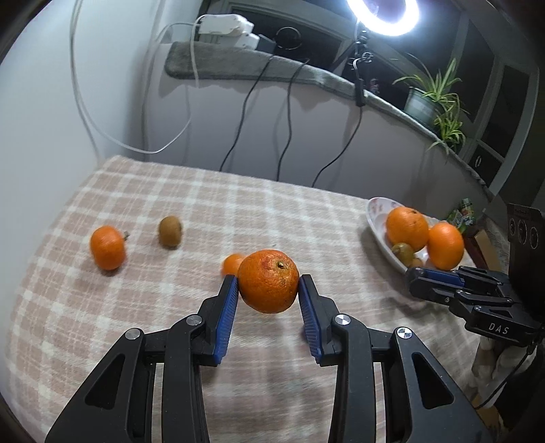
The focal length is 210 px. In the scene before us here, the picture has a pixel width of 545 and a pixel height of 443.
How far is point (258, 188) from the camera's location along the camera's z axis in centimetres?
28.2

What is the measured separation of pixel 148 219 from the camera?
0.19 m

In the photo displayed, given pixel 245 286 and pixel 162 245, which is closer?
pixel 245 286

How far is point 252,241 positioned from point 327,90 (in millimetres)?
363

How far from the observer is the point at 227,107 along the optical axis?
1.249 feet

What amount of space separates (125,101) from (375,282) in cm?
48.5

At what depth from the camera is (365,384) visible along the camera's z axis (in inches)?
1.74

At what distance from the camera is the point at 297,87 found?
14.23 inches

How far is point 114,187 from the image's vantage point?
8.19 inches

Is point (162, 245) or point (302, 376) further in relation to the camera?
point (162, 245)

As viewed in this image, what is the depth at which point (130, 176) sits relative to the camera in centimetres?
23.0

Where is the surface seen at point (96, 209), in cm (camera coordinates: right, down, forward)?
(-19.4, -1.9, 17.7)

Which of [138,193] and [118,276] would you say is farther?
[138,193]

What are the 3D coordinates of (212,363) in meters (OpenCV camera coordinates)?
(-0.022, 0.053, 0.066)

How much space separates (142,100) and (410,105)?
75.0 cm

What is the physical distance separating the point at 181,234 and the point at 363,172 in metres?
0.51

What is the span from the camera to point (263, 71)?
0.33 m
